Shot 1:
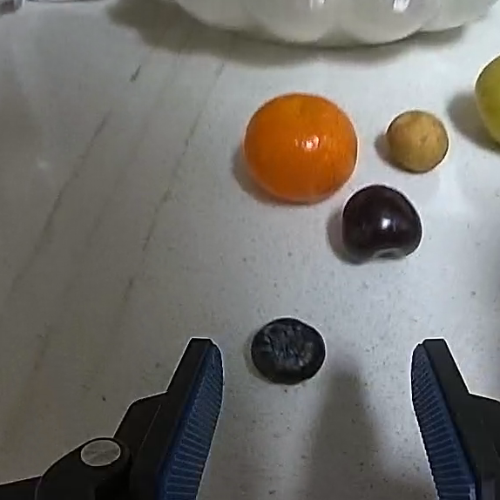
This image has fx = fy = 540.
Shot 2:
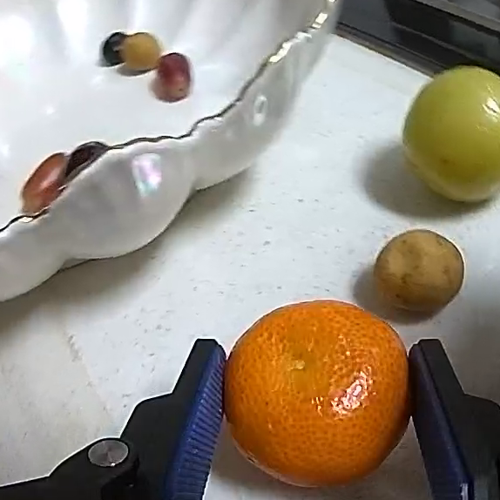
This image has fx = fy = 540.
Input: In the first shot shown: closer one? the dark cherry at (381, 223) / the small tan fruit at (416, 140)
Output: Going with the dark cherry.
